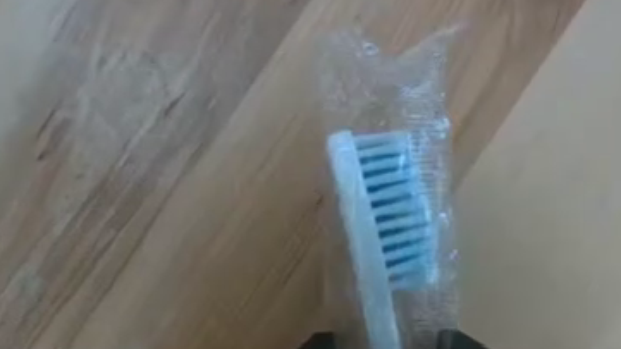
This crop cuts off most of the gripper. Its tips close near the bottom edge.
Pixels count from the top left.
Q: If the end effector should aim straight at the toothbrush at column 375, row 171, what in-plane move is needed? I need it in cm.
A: left: 0.3, up: 3.4
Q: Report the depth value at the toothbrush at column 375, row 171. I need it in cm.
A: 10.2
